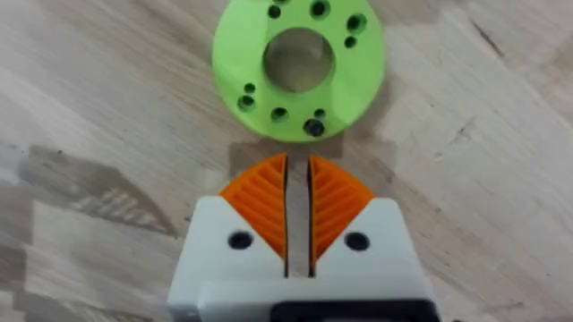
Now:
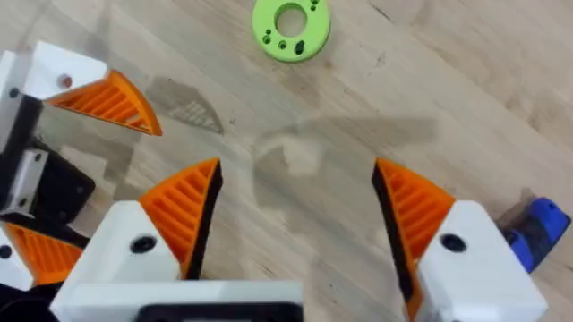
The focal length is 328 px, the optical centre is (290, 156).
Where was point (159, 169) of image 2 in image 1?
[78, 277]
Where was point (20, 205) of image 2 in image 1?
out of view
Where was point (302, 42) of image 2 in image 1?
[320, 113]
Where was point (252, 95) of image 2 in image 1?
[221, 181]
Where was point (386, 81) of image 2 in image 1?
[465, 167]
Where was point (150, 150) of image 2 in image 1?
[56, 254]
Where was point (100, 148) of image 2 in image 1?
out of view
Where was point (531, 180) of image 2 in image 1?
out of view
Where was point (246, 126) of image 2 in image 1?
hidden
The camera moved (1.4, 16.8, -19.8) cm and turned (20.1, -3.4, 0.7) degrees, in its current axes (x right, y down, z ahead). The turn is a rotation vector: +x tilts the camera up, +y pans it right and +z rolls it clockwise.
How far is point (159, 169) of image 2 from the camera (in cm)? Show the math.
Match in image 1: (78, 277)
Lens distortion: small
Corrected for the turn = (78, 277) rotated by (-20.1, 3.4, -0.7) degrees = (64, 429)
Parallax in y = 429 - 169 = 260 px
Pixels from centre = 429 - 156 = 273 px
Depth = (focal length * move down - pixels from centre * move ahead) / parallax = (328 * 16.8 - 273 * (-19.8)) / 260 = (5510.4 - (-5405.4)) / 260 = 10915.8 / 260 = 42.0 cm
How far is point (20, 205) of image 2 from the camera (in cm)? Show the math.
Match in image 1: out of view, so can't triangulate
Estimated depth: about 25.5 cm
